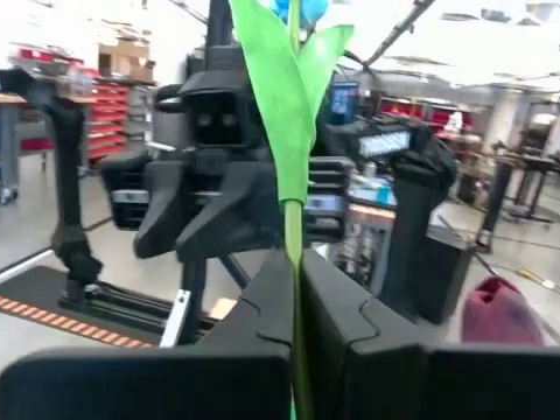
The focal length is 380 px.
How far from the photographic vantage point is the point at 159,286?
98.04 inches

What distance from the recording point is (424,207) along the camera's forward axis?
0.555 meters

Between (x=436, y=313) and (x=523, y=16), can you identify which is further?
(x=523, y=16)

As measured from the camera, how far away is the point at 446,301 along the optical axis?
2550 mm

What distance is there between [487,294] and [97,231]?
3474 millimetres

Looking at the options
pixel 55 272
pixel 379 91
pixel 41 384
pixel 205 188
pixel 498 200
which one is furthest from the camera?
pixel 379 91

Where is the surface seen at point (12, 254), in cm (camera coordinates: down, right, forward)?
(31.7, -188.7, 250.5)

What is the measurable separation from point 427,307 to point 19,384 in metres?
2.842

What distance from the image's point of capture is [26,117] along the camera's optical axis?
11.158ft

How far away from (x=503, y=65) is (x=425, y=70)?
2.881 feet

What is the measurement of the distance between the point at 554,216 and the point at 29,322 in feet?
19.957

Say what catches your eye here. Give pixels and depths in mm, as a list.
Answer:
- long leaf (280, 82): 116 mm

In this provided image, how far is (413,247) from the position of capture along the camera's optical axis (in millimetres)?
584

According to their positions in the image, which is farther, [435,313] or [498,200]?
[498,200]

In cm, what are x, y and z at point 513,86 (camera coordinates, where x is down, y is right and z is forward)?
(-149.5, 282.4, 478.4)

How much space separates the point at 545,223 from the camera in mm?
5471

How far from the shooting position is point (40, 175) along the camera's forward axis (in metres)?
4.297

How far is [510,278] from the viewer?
356.1cm
